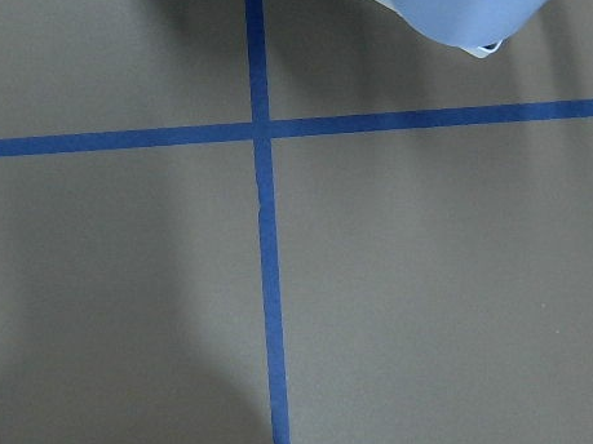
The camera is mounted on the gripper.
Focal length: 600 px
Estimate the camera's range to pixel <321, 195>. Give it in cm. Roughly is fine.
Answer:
roughly 35 cm
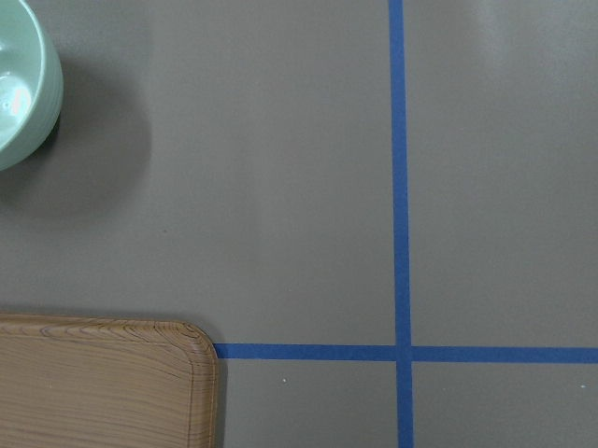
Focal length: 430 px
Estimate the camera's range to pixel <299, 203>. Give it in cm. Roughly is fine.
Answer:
roughly 30 cm
